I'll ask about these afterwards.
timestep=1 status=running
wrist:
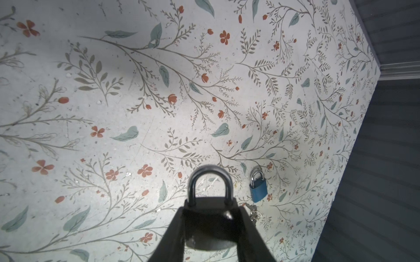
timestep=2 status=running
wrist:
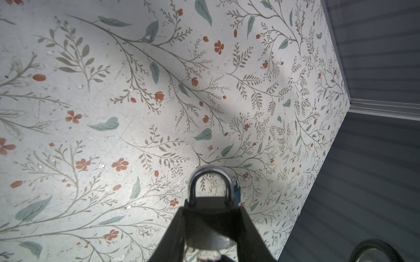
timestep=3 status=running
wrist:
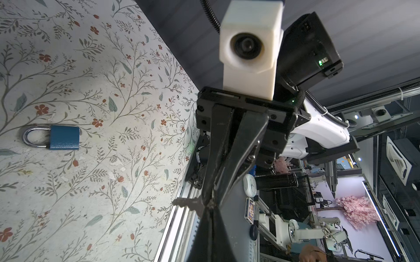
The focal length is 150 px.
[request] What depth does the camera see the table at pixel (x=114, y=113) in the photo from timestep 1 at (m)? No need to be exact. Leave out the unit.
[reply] 0.16
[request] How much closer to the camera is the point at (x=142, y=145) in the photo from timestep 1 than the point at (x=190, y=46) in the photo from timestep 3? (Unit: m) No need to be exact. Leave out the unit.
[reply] 0.39
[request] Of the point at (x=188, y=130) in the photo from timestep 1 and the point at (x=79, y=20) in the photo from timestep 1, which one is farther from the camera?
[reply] point at (x=188, y=130) in the photo from timestep 1
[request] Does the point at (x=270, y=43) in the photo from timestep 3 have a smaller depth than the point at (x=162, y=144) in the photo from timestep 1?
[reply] Yes
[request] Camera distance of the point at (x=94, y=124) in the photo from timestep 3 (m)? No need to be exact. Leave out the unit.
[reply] 0.29
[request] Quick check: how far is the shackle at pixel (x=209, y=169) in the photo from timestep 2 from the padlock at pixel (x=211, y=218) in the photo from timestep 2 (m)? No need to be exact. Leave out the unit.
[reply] 0.03
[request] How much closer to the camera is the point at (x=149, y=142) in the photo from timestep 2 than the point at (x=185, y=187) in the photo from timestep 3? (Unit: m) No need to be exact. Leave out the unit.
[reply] 0.24
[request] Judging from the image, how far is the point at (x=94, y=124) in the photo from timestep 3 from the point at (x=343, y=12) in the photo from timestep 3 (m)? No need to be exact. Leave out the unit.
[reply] 0.70
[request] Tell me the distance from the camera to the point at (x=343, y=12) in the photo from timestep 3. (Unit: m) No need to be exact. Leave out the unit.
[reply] 0.42
